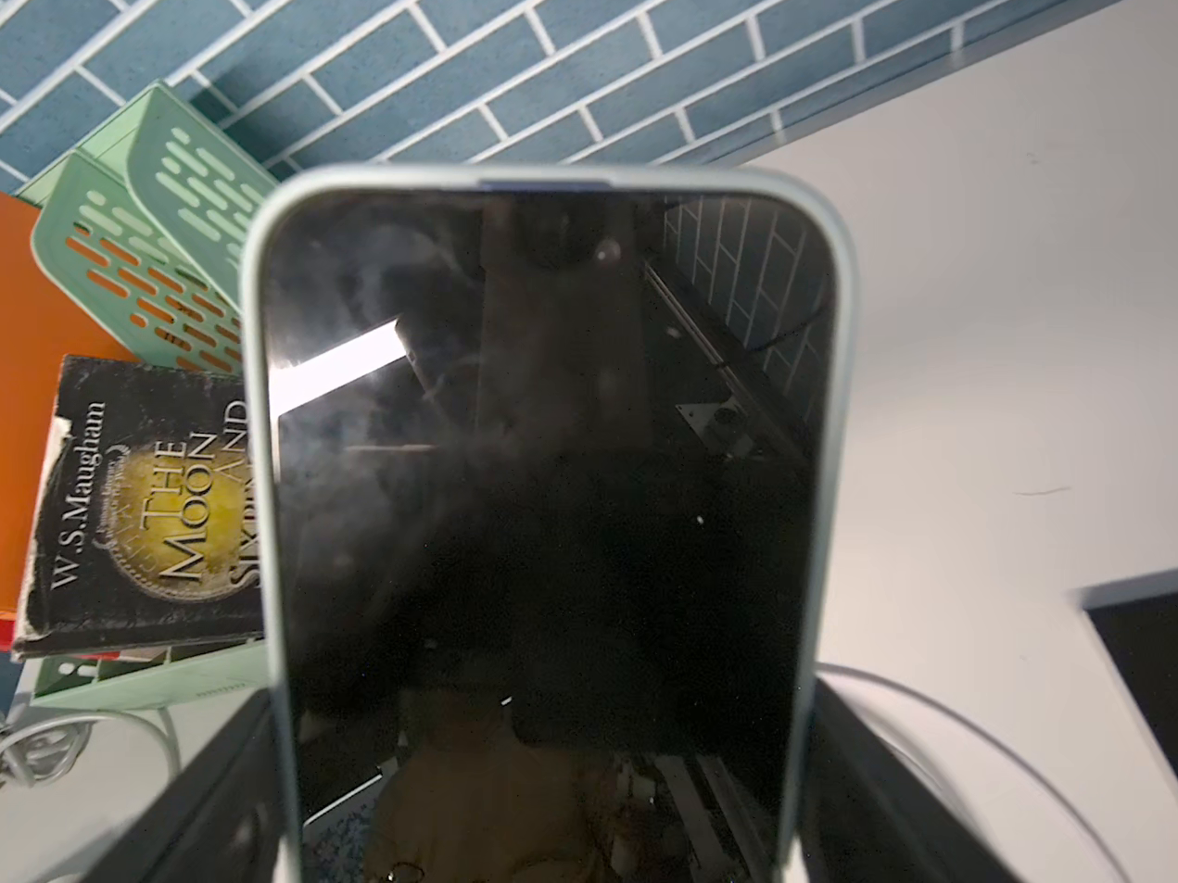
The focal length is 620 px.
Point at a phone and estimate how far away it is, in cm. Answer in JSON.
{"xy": [508, 442], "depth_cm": 8.1}
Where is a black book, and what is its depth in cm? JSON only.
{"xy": [144, 547], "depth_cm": 35.6}
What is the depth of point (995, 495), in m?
0.32
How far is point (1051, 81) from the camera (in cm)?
39.8
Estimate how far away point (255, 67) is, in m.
0.43
